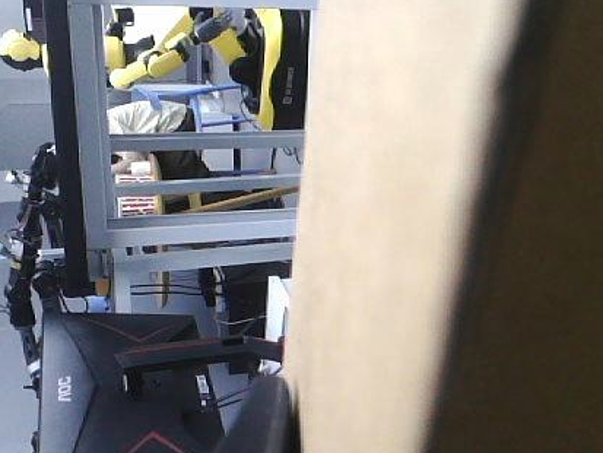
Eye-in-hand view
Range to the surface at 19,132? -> 489.6cm.
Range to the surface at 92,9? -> 177.4cm.
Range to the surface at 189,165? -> 321.8cm.
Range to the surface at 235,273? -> 241.5cm.
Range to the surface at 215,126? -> 347.8cm.
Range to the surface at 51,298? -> 201.3cm.
